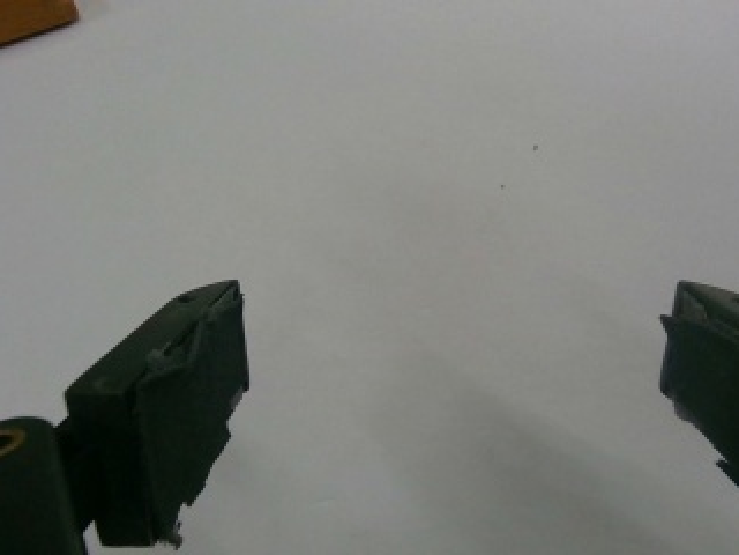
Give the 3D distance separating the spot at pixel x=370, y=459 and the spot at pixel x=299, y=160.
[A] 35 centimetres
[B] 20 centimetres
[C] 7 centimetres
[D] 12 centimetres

[D] 12 centimetres

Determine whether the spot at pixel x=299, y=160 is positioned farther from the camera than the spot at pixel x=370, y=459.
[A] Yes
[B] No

[A] Yes

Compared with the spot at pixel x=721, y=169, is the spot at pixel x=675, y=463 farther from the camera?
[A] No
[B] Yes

[A] No

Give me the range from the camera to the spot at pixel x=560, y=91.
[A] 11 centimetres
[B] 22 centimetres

[B] 22 centimetres

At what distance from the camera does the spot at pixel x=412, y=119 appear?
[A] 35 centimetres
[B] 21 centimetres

[B] 21 centimetres

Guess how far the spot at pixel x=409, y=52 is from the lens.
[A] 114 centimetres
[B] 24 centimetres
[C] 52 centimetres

[B] 24 centimetres

